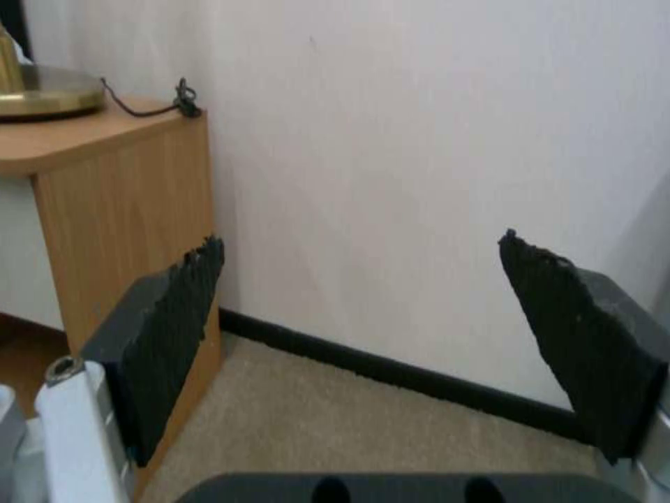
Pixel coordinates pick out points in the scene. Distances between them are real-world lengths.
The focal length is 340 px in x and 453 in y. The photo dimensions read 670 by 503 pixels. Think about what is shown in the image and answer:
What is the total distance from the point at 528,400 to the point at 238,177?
2.346 feet

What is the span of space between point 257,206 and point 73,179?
0.386 m

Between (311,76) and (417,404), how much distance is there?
0.557 m

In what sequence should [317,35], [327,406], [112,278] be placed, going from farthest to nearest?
[327,406], [317,35], [112,278]

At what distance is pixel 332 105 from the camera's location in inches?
24.70

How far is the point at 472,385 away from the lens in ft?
2.404

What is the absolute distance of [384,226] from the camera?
2.220 ft

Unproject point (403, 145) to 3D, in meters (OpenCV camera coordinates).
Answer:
(0.126, -0.145, 0.617)

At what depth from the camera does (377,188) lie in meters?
0.655

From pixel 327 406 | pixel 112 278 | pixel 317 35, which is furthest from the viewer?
pixel 327 406

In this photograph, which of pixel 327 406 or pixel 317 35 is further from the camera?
pixel 327 406

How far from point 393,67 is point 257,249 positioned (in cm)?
41.5

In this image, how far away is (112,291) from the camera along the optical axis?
45.2 cm

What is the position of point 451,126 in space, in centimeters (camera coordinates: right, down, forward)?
(20.2, -16.3, 58.3)

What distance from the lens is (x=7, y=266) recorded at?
0.394 meters

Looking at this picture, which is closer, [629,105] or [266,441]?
[629,105]

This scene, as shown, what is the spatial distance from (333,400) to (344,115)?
1.470 ft

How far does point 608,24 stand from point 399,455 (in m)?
0.628

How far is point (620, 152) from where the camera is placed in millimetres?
526

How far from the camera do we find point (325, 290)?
0.764m

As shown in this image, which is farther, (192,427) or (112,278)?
(192,427)

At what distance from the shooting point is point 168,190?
0.536 meters

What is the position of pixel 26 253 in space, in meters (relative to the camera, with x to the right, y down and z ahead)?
(-0.348, 0.002, 0.379)
